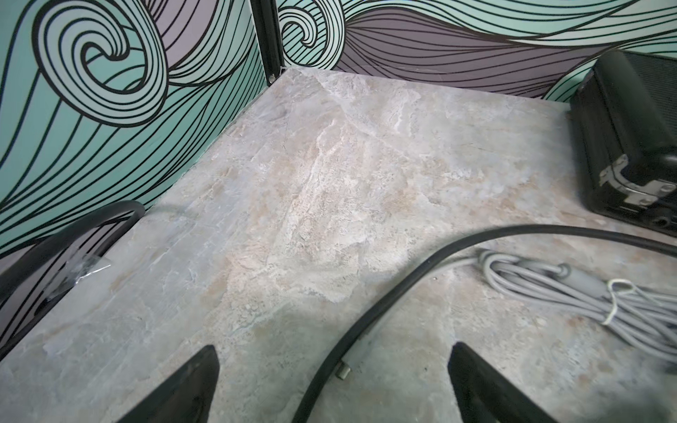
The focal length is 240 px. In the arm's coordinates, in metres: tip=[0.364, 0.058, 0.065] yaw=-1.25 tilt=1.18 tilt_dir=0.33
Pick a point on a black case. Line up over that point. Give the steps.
Black case: at (614, 106)
Going straight down, the gripper lands at: (336, 376)
Gap right in the picture ~ 0.256 m
Gap up in the picture ~ 0.189 m
Picture right, in the arm's axes = (cos(yaw), sin(yaw)) = (cos(-1.25), sin(-1.25)) = (0.315, -0.949)
Picture up, in the arm's axes = (-sin(yaw), cos(yaw)) = (0.949, 0.315)
Move = gap right * picture right + gap up * picture up = 0.256 * (0.315, -0.949) + 0.189 * (0.949, 0.315) = (0.260, -0.183) m
New position = tip + move = (0.364, 0.058) + (0.260, -0.183) = (0.624, -0.125) m
Length of the move = sqrt(0.260**2 + (-0.183)**2) = 0.318 m
Lined up to begin with (within 0.02 m)? 0.318 >= 0.02, so no
